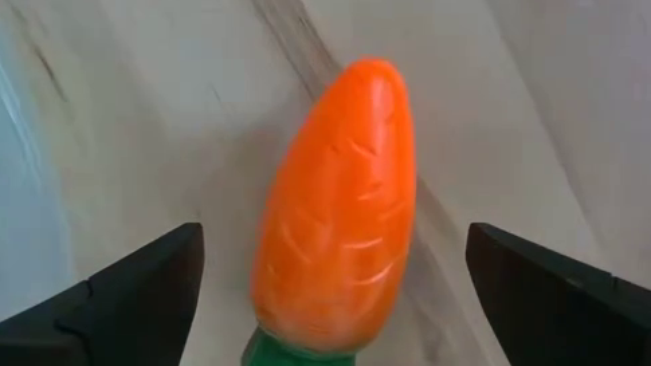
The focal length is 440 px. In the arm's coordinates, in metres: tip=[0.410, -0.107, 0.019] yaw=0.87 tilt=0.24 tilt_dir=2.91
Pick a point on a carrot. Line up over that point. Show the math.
Carrot: pixel (330, 256)
Going straight down, the gripper lands at: (349, 241)
Error right in the image: about -0.004 m
Error up in the image: about 0.000 m
Image right, in the arm's axes = (cos(yaw), sin(yaw)) = (cos(0.87), sin(0.87)) = (0.645, 0.764)
Image up, in the arm's axes = (-sin(yaw), cos(yaw)) = (-0.764, 0.645)
Move = error right * image right + error up * image up = -0.004 * (0.645, 0.764) + 0.000 * (-0.764, 0.645) = (-0.003, -0.003) m
Goal = tip + move = (0.410, -0.107) + (-0.003, -0.003) = (0.407, -0.110) m
Distance to move = sqrt((-0.003)^2 + (-0.003)^2) = 0.004 m
Lined up before the move (within 0.02 m)? 0.004 < 0.02, so yes
